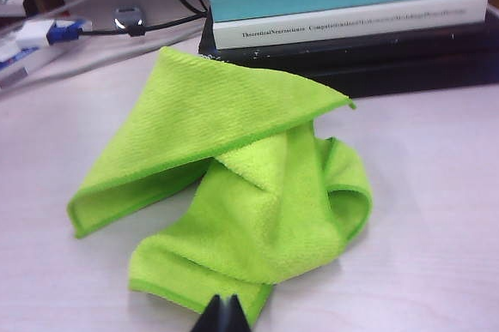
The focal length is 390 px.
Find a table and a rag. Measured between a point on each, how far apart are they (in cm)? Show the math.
Table: pixel (444, 226), depth ≈ 24.1 cm
Rag: pixel (238, 183), depth ≈ 21.9 cm
Offset across the image ≈ 12.9 cm
Depth offset = 24.1 − 21.9 = 2.2 cm
Total distance = √(offset across the image² + depth offset²) = √(12.9² + 2.2²) = 13.1 cm
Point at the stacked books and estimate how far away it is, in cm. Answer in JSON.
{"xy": [351, 12], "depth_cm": 35.9}
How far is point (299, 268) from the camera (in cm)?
20.8
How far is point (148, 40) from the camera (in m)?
0.540
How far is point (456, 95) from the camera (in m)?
0.353
